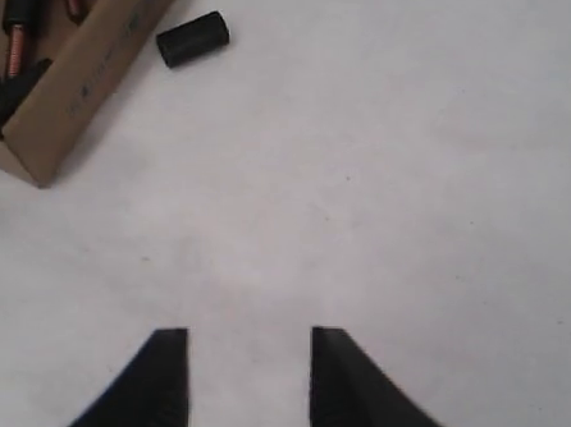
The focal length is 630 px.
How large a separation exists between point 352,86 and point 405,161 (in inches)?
1.87

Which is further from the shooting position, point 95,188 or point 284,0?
point 284,0

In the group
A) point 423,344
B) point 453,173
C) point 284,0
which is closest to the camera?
point 423,344

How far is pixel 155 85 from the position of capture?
31.5 cm

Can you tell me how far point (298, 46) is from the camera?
327mm

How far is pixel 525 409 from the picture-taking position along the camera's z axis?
268 millimetres

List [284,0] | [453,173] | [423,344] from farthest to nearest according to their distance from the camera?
[284,0] → [453,173] → [423,344]

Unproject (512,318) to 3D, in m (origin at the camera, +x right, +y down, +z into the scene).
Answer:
(0.097, 0.045, 0.281)

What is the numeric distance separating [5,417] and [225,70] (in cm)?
18.9

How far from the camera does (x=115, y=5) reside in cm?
27.8

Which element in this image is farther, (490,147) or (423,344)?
(490,147)

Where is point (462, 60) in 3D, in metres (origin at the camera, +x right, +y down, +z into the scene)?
(0.089, -0.078, 0.328)

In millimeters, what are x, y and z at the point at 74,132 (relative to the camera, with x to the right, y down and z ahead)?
(-100, -39, 294)

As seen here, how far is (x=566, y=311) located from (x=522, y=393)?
42mm

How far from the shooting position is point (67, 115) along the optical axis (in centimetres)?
27.9

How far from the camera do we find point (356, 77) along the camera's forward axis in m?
0.322

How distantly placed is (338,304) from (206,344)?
60mm

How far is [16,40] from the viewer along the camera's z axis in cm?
30.6

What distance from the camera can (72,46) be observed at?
0.262 metres

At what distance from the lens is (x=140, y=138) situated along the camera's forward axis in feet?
0.995

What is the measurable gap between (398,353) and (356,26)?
0.169 metres

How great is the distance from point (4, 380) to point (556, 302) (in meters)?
0.237

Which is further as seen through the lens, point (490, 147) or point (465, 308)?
point (490, 147)
